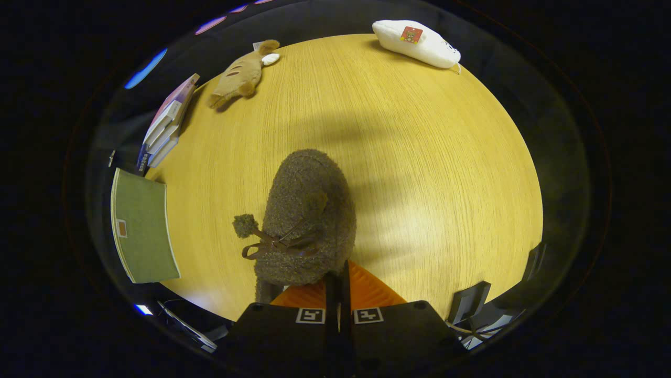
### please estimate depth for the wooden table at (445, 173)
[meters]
0.175 meters

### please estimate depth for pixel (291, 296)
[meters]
0.087 meters

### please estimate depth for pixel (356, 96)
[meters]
0.211 meters

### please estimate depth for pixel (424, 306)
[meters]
0.062 meters

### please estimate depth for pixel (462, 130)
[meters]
0.177 meters

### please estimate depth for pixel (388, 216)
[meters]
0.180 meters

